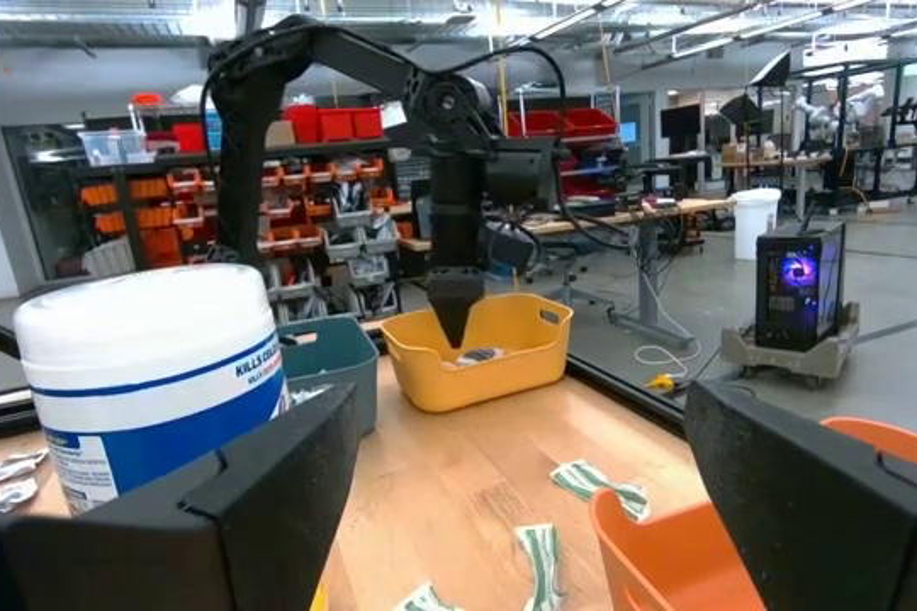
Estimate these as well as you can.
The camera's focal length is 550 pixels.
| end effector centering move for the green-and-white adhesive bandage packet at [579, 477] | Right by 7.8 cm, down by 22.4 cm |
| end effector tip to the green-striped packet at [539, 540] distance | 29.9 cm |
| approach-axis distance from fingertips to the green-and-white adhesive bandage packet at [579, 477] | 26.6 cm |
